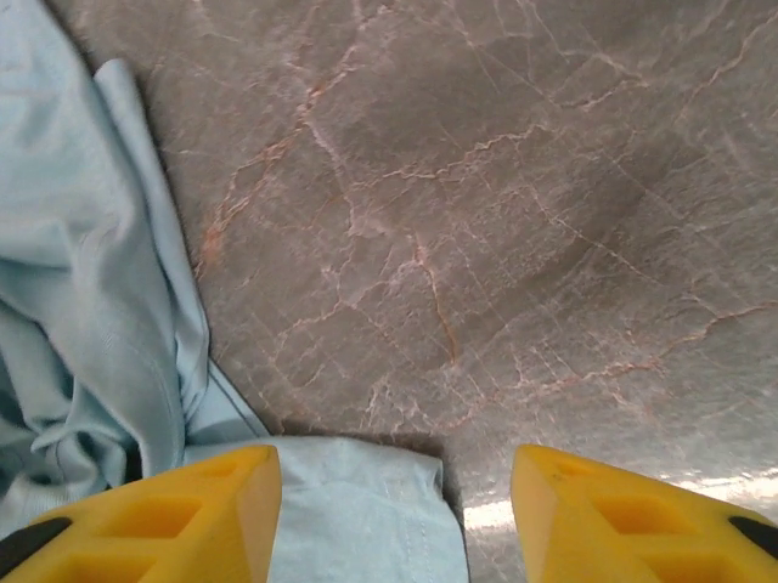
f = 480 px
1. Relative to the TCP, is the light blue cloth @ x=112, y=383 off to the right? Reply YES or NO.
NO.
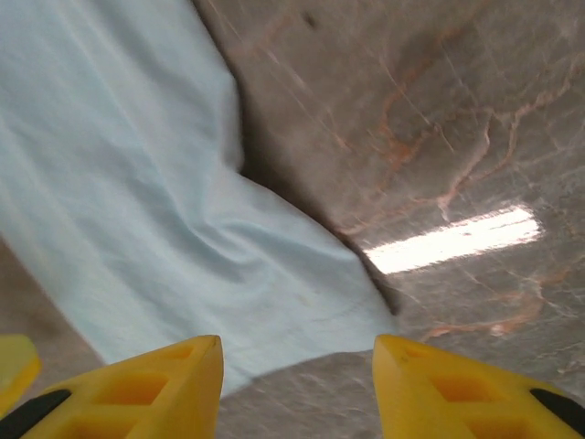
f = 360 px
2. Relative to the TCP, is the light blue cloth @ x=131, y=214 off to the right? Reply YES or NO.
NO.
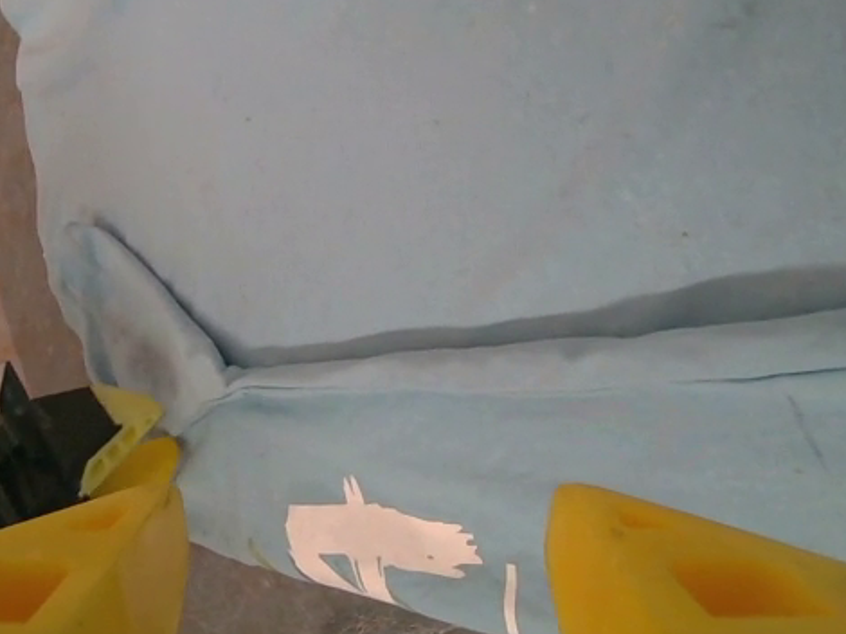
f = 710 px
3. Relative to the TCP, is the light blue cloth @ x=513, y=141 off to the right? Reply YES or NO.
YES.
